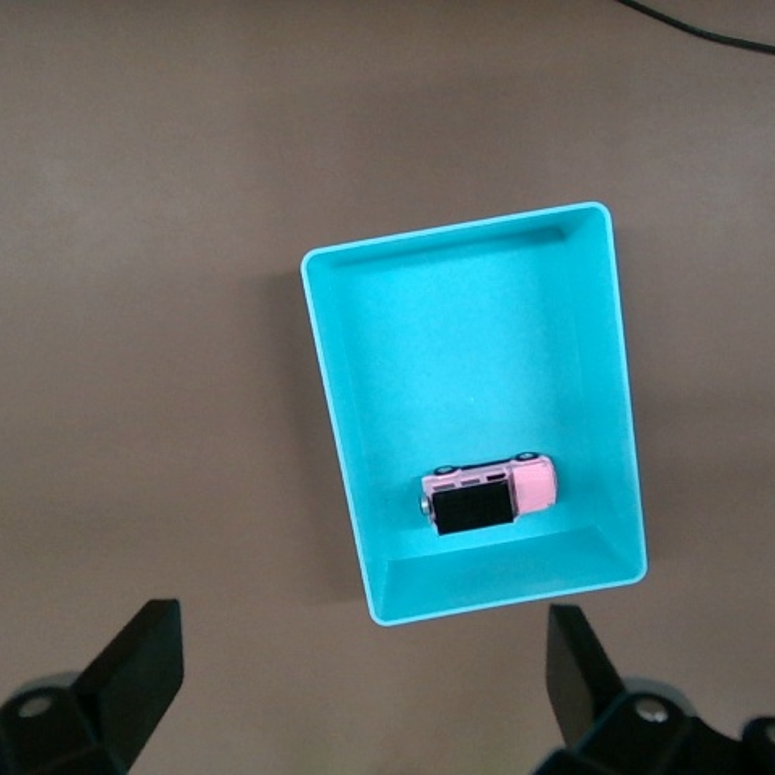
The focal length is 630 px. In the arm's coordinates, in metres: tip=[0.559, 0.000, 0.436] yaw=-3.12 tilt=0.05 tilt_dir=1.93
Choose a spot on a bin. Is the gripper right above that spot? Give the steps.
Bin: pixel (335, 388)
Where the gripper would land: (387, 380)
Offset right in the picture ≈ -0.042 m
Offset up in the picture ≈ 0.006 m
Picture right, in the arm's axes = (cos(yaw), sin(yaw)) = (cos(-3.12), sin(-3.12)) = (-1.000, -0.022)
Picture up, in the arm's axes = (-sin(yaw), cos(yaw)) = (0.022, -1.000)
Move = offset right · picture right + offset up · picture up = -0.042 · (-1.000, -0.022) + 0.006 · (0.022, -1.000) = (0.042, -0.005) m
Target = tip + move = (0.559, 0.000) + (0.042, -0.005) = (0.601, -0.005) m
Length of the move = √(0.042² + (-0.005)²) = 0.042 m
Lined up (within 0.02 m)? 0.042 ≥ 0.02, so no
